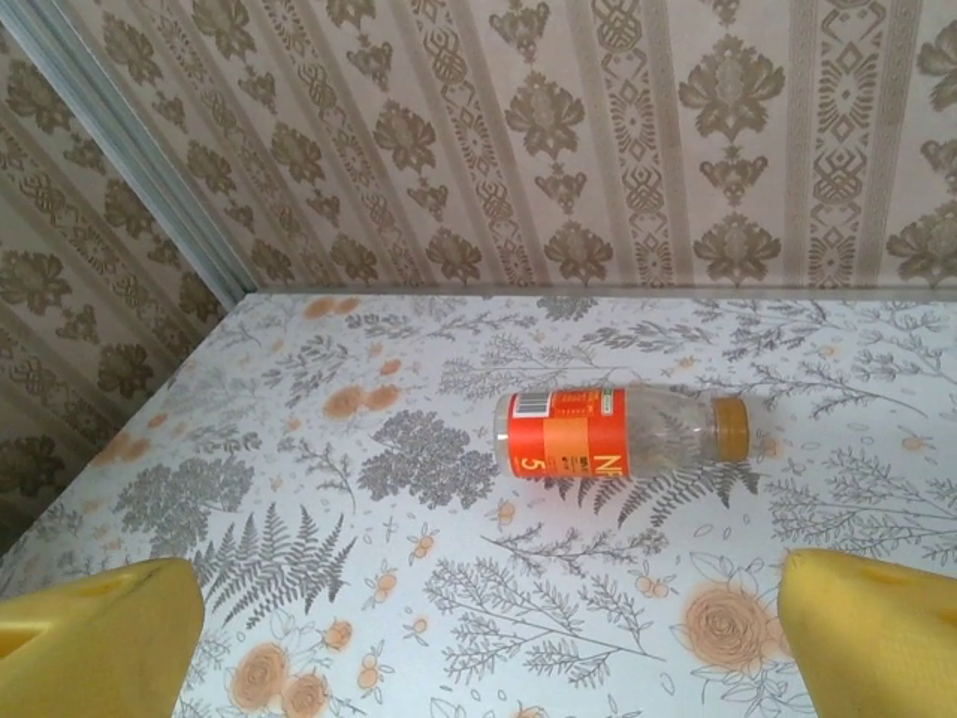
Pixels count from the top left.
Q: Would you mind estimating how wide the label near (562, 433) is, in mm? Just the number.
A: 74
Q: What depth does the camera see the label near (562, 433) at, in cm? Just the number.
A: 37.0
